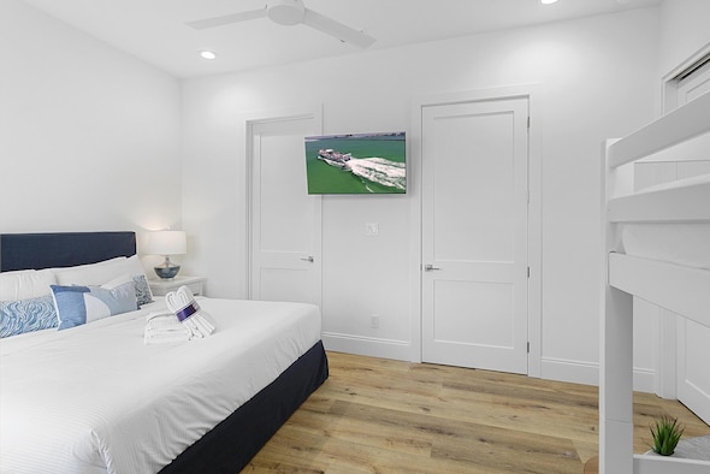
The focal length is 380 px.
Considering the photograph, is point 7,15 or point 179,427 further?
point 7,15

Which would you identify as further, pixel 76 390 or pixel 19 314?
pixel 19 314

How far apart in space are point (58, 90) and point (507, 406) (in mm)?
4097

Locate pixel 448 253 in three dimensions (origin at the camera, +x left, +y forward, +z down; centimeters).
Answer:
(-82, 333, 14)

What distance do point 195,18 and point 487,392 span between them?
366 cm

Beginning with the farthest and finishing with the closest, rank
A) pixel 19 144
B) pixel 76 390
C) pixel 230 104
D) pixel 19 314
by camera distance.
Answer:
pixel 230 104 → pixel 19 144 → pixel 19 314 → pixel 76 390

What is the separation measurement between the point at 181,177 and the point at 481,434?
3765mm

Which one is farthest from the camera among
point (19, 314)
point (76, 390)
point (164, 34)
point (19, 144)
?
point (164, 34)

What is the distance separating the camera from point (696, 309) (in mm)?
832

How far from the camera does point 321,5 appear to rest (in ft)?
9.12

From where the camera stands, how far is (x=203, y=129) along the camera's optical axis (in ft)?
13.4

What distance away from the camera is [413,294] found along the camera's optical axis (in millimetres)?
3410

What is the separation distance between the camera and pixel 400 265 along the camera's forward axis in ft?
11.4

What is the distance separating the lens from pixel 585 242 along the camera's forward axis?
2.97m

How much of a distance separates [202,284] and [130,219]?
96 centimetres

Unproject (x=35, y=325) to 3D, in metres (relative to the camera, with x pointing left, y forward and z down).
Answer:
(1.89, 2.22, 0.52)

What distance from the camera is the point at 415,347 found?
342 centimetres

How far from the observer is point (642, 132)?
107 centimetres

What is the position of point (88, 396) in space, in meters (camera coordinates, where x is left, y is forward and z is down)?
(0.96, 1.36, 0.57)

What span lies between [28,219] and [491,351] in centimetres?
376

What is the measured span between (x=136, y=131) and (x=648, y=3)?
439 cm

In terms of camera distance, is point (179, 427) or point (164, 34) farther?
point (164, 34)

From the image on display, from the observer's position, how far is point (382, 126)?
345cm
